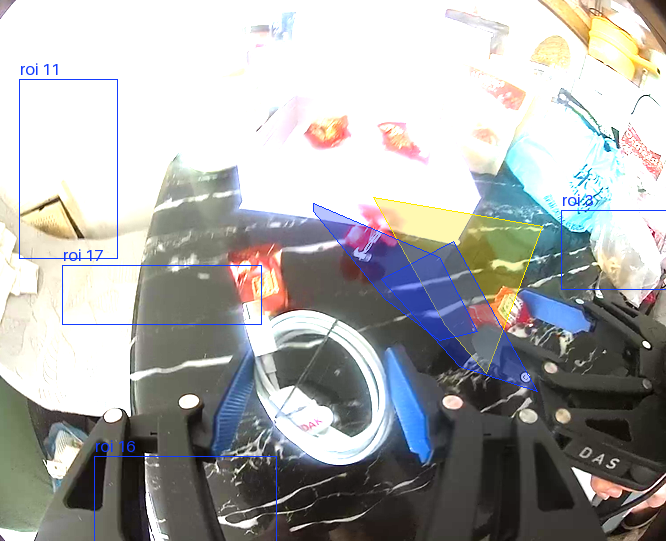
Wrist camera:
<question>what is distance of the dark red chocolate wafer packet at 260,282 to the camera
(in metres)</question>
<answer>0.191 meters</answer>
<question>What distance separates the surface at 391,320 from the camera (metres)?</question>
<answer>0.196 meters</answer>
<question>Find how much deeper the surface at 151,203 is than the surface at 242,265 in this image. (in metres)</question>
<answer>0.420 meters</answer>
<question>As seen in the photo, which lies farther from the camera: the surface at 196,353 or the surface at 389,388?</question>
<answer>The surface at 196,353</answer>
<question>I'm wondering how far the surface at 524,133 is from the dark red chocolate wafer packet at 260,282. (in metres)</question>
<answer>0.468 meters</answer>
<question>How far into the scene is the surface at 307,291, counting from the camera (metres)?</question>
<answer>0.204 meters</answer>
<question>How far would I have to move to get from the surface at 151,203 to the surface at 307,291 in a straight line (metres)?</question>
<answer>0.662 meters</answer>
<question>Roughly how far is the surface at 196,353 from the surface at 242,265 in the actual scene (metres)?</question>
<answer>0.073 meters</answer>
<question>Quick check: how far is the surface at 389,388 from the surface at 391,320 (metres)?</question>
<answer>0.100 meters</answer>
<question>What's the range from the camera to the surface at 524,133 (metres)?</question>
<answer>0.332 meters</answer>
